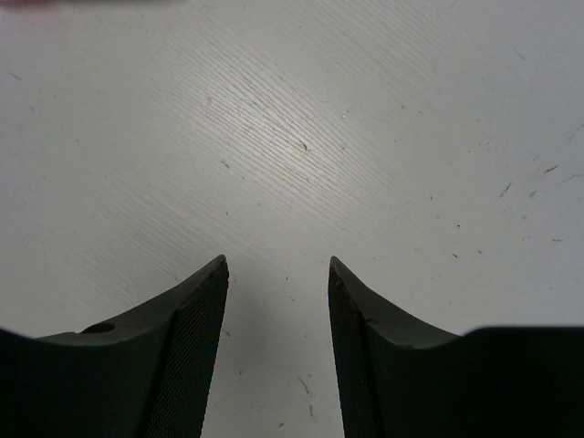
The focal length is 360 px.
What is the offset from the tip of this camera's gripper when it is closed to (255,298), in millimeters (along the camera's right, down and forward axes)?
(-23, 41, 128)

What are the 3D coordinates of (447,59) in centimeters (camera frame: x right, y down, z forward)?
(12.4, -13.2, 28.3)

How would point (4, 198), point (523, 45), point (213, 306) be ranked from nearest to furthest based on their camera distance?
point (213, 306) < point (4, 198) < point (523, 45)

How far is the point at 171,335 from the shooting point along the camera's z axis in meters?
0.08

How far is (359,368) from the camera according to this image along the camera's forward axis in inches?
3.16

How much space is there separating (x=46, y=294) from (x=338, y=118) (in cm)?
25.7

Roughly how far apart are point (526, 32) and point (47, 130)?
0.38 metres

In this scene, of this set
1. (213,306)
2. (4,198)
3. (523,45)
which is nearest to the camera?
(213,306)

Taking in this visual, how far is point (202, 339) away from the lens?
0.352 feet

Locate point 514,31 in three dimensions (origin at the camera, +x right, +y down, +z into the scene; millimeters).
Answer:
(180, -157, 286)

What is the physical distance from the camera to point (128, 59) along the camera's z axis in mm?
260

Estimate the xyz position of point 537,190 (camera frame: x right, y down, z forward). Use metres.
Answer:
(0.205, -0.029, 0.296)

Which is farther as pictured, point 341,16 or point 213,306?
point 341,16

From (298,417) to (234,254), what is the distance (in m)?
0.14

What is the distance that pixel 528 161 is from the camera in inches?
11.56

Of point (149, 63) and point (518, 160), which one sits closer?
point (149, 63)

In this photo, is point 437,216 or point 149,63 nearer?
point 149,63

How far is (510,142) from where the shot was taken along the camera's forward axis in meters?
0.29

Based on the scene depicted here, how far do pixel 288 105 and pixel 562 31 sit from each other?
0.770ft

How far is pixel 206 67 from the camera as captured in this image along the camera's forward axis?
0.871 feet

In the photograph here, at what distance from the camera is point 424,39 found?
0.919ft

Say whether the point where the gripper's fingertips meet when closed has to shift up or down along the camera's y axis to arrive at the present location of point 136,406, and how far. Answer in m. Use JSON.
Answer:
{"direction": "down", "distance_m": 0.017}

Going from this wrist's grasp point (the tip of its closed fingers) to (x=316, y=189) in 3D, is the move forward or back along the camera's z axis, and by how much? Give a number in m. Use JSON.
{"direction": "forward", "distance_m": 0.128}

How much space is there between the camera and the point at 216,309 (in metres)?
0.13

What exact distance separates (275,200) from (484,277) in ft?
0.61

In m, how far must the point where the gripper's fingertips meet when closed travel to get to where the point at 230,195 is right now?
0.13

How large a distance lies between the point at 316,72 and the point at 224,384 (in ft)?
0.83
